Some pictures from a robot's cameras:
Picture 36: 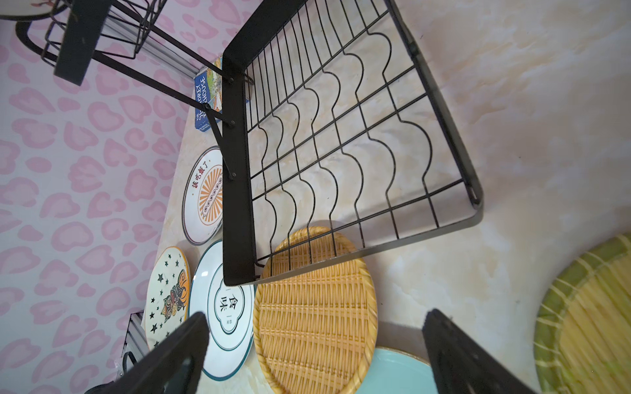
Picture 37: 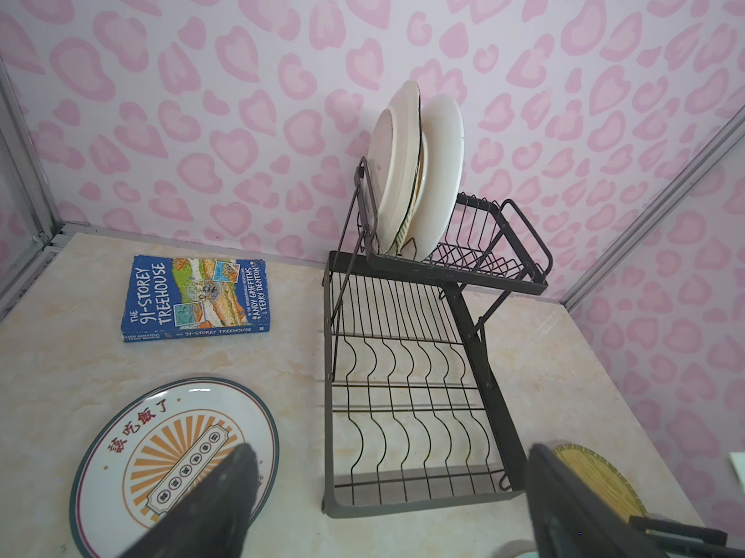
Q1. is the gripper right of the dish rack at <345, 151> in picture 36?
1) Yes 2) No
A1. 2

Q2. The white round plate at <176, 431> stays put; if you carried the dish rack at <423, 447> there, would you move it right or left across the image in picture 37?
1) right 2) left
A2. 2

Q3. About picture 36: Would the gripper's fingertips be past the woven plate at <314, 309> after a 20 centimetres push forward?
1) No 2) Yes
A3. 2

